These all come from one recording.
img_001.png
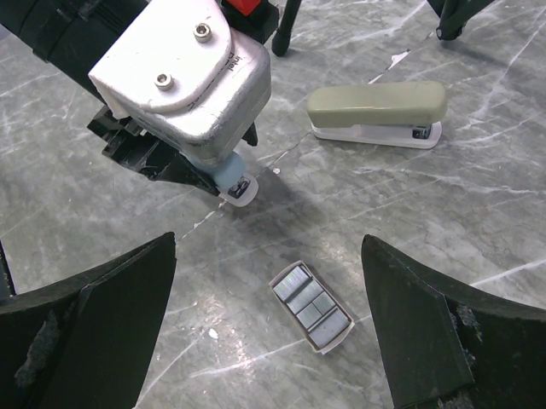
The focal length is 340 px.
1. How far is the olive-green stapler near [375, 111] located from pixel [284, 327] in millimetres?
Approx. 171 mm
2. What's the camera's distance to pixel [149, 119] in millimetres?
Approx. 106 mm
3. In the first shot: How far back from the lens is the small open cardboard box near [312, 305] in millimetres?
Approx. 234 mm
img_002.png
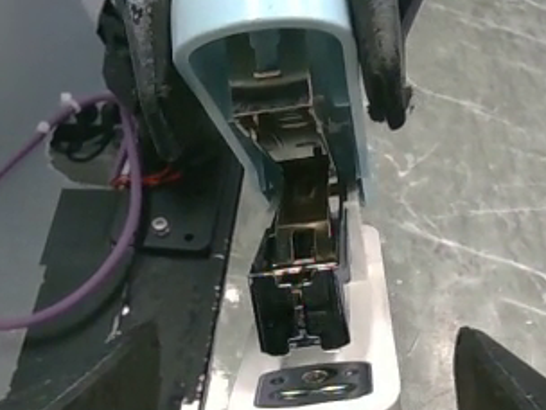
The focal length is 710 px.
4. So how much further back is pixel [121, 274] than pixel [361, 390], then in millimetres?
Approx. 369 mm
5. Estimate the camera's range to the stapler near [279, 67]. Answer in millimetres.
Approx. 112 mm
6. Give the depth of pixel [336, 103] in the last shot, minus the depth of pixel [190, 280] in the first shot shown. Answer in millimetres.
-151 mm
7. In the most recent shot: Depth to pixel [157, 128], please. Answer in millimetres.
Approx. 117 mm
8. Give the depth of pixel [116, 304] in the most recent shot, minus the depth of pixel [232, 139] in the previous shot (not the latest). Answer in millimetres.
350 mm
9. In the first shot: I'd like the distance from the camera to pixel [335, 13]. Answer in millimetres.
Approx. 365 mm
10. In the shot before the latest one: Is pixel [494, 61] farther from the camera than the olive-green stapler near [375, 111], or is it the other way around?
Pixel [494, 61]
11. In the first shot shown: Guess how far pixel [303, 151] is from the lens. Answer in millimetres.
Approx. 299 mm
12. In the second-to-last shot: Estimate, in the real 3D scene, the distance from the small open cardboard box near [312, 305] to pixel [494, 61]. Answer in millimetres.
Approx. 264 mm
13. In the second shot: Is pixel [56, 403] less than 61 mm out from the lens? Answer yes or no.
No
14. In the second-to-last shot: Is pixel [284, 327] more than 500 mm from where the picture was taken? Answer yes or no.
No
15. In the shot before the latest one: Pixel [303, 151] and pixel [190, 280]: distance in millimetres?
Approx. 145 mm
